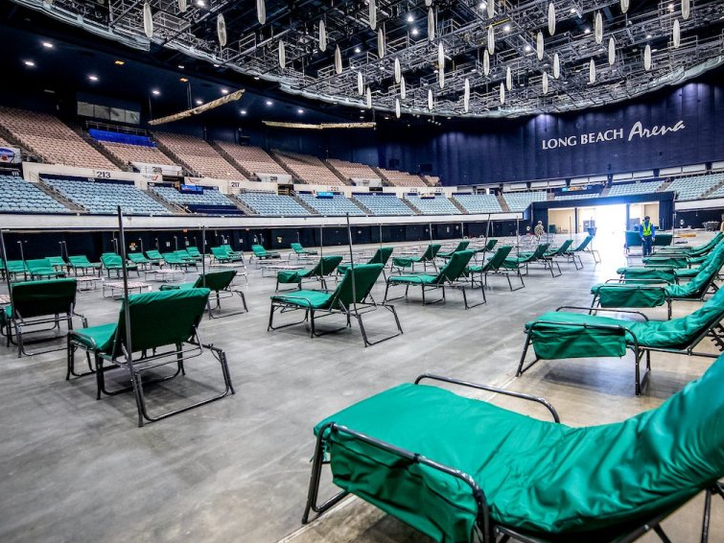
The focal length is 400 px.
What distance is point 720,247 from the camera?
4255mm

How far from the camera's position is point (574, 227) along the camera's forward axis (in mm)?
31648

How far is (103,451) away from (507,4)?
1797 centimetres

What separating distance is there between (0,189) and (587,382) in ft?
63.7

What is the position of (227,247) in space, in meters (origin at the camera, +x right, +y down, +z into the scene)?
(-4.56, -0.80, 13.97)

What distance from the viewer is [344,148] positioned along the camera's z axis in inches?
1417

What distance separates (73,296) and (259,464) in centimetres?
383

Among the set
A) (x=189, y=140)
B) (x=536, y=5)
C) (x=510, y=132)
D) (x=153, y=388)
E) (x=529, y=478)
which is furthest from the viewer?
(x=510, y=132)

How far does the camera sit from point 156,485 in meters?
1.86

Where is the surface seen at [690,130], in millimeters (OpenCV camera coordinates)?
(20854, -8897, 24778)

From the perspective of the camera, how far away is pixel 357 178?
31.7 meters

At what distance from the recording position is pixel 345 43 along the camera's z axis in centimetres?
1795

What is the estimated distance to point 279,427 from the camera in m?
2.36

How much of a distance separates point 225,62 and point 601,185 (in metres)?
25.9

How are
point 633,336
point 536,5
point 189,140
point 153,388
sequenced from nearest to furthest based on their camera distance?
point 633,336, point 153,388, point 536,5, point 189,140

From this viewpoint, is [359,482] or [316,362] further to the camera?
[316,362]

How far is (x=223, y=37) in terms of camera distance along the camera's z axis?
33.1ft

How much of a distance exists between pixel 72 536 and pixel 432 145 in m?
36.5

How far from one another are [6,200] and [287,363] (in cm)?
1621

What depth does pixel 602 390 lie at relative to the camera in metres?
2.63

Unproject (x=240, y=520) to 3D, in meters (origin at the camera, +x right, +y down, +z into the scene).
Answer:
(-0.47, 0.97, 1.59)

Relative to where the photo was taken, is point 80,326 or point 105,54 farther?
point 105,54

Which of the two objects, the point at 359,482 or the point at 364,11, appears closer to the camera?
the point at 359,482
